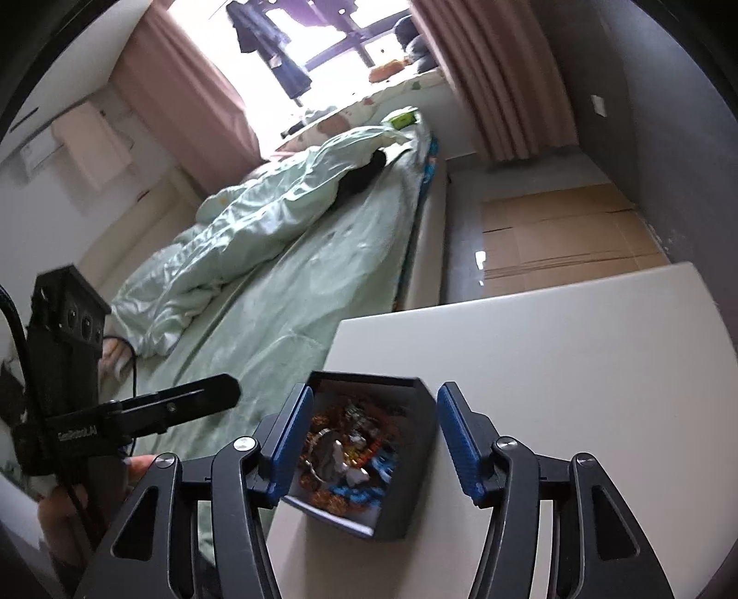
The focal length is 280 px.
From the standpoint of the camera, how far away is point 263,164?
1.539m

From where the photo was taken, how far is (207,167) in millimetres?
1659

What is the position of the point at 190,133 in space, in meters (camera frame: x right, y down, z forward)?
(-1.313, -1.325, 1.408)

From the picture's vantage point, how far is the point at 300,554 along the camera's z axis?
0.584 feet

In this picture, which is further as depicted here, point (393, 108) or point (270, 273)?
point (393, 108)

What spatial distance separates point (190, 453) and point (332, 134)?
5.660 feet

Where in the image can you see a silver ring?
(321, 434)

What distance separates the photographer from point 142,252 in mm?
1526

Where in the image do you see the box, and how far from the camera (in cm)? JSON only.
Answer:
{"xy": [415, 484], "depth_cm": 17.4}

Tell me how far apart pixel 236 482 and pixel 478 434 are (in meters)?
0.073

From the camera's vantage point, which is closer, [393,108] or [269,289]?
[269,289]

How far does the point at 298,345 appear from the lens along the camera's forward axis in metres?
0.375

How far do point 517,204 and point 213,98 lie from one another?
185.7cm

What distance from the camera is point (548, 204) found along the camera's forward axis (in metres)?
0.943

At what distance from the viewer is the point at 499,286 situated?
0.832 metres

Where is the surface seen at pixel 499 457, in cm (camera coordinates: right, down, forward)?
(3.7, 4.1, 6.9)

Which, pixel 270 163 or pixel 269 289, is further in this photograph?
pixel 270 163

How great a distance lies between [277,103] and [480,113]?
1.831 metres

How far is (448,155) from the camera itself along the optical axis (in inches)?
55.87
